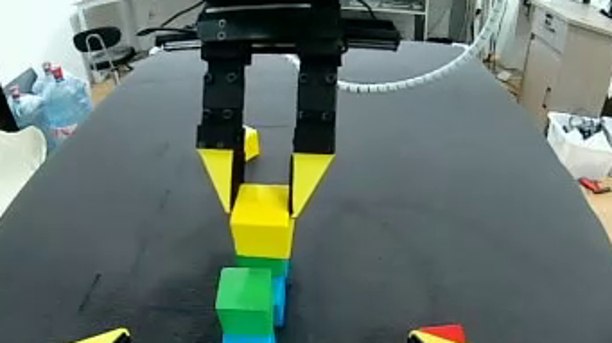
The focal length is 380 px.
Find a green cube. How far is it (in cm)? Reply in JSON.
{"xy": [243, 306], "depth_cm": 20.6}
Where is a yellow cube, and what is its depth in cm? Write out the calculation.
Location: (259, 221)
Endpoints: (262, 185), (262, 257)
Size in the image = 257 - 185 = 72 px
True size ~ 4.0 cm
Depth = focal length * true size / size in the image = 380 * 4.0 / 72 = 21.1 cm
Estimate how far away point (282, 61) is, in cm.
63.7
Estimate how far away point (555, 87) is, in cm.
144.1
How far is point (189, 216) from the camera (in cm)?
35.5
